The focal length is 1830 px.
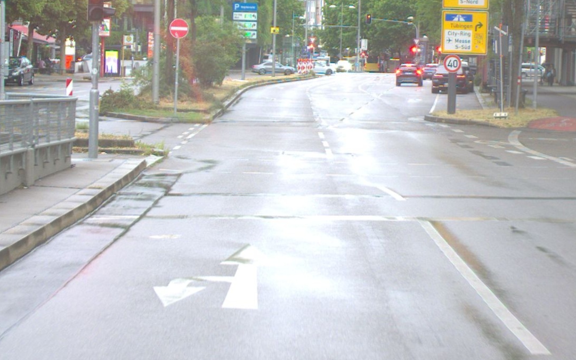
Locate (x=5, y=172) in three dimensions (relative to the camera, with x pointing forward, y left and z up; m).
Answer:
(21.00, 3.24, 0.09)

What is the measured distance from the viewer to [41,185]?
23349 mm

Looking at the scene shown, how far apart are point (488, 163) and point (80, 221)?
595 inches

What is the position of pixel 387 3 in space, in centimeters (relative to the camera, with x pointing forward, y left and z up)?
(5957, -324, 572)

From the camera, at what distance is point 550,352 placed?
11.0 meters

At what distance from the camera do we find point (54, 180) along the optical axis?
79.1 ft

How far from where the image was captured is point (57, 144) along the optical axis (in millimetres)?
24838

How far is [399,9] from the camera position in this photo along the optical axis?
195 feet

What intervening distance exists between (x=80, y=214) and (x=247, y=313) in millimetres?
7895

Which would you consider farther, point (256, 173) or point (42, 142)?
point (256, 173)

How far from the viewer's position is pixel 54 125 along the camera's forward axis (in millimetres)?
24307

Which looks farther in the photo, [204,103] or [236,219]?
[204,103]

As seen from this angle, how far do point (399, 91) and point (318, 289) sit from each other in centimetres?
4585

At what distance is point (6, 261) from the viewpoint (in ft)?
48.5

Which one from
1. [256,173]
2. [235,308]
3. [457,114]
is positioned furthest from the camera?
[457,114]

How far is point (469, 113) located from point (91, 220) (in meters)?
38.2

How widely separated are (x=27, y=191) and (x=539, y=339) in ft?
39.0

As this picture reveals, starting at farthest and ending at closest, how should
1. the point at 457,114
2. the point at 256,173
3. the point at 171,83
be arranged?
1. the point at 171,83
2. the point at 457,114
3. the point at 256,173

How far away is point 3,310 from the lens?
1246cm

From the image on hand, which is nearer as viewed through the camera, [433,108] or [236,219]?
[236,219]

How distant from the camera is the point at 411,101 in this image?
59.7 meters

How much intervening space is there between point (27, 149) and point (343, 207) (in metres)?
3.90

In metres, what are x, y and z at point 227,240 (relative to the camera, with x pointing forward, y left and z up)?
(17.52, 0.58, -0.58)
